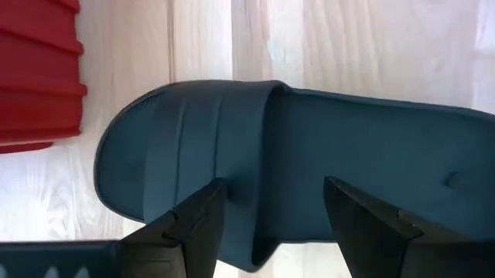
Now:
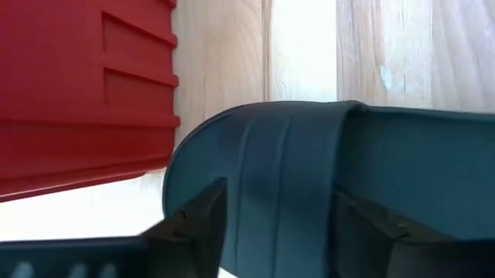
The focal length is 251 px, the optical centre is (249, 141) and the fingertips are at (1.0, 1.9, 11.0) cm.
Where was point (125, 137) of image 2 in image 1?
[20, 102]
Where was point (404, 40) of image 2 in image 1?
[283, 18]
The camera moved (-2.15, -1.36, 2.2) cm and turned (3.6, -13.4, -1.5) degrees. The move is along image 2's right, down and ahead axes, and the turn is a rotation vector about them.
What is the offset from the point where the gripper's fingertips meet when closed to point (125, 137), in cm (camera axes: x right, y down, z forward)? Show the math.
Match in image 1: (20, 102)
Lens distortion: small
With the camera's turn undone = (20, 102) rotated by (-3.6, 13.4, 1.5) degrees = (112, 119)
Shift in y = 119 − 137 = -18 px
Pixels from centre = 119 − 141 = -22 px
Depth = (focal length × move down − pixels from centre × move ahead) ÷ shift = (251 × (-1.36) − (-22) × 2.2) ÷ (-18) = (-341.36 − (-48.4)) ÷ (-18) = -292.96 ÷ (-18) = 16.3 cm
Right of the camera = (x − centre x) × depth ÷ focal length = (125 − 249) × 16.3 ÷ 251 = -8.1 cm
Down from the camera = (y − centre y) × depth ÷ focal length = (137 − 141) × 16.3 ÷ 251 = -0.3 cm
Offset = (right, down, depth) − fingertips = (-8.1, -0.3, 16.3) − (1.0, 1.9, 11.0) = (-9.1, -2.2, 5.3) cm
Between the fingers? no
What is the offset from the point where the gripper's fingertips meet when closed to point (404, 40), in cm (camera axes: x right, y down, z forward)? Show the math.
Match in image 1: (283, 18)
Lens distortion: small
With the camera's turn undone = (283, 18) rotated by (-3.6, 13.4, 1.5) degrees = (347, 32)
Shift in x = 347 − 404 = -57 px
Pixels from centre = 347 − 249 = 98 px
Depth = (focal length × move right − pixels from centre × move ahead) ÷ shift = (251 × (-2.15) − 98 × 2.2) ÷ (-57) = (-539.65 − 215.6) ÷ (-57) = -755.25 ÷ (-57) = 13.2 cm
Right of the camera = (x − centre x) × depth ÷ focal length = (404 − 249) × 13.2 ÷ 251 = 8.2 cm
Down from the camera = (y − centre y) × depth ÷ focal length = (40 − 141) × 13.2 ÷ 251 = -5.3 cm
Offset = (right, down, depth) − fingertips = (8.2, -5.3, 13.2) − (1.0, 1.9, 11.0) = (7.2, -7.2, 2.2) cm
Between the fingers? no
